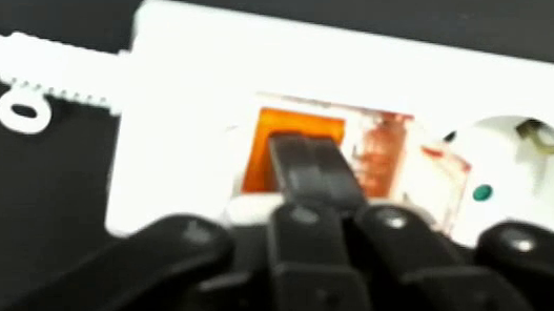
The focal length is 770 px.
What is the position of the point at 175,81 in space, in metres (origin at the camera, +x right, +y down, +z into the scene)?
(-0.023, -0.017, 0.173)

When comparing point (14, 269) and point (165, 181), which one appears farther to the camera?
point (14, 269)

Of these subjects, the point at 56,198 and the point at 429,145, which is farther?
the point at 56,198

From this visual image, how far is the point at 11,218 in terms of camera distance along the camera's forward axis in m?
0.21

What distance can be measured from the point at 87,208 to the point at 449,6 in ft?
0.36

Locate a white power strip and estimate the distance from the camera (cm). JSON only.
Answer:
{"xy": [436, 69], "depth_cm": 18.5}

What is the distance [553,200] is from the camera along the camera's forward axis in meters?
0.20

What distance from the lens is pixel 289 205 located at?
13.5 centimetres

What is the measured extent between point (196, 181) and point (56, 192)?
0.05 metres

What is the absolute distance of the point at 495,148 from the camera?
0.19 metres

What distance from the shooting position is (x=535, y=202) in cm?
20.1

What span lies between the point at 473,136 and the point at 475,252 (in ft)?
0.21

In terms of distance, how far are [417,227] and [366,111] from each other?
5.1cm

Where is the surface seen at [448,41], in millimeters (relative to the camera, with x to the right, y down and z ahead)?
(44, -30, 207)

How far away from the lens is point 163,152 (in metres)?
0.18

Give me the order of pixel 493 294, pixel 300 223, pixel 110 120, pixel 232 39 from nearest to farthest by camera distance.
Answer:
pixel 493 294 < pixel 300 223 < pixel 232 39 < pixel 110 120

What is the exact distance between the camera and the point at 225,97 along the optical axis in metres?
0.17

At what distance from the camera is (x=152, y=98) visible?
17.4 cm
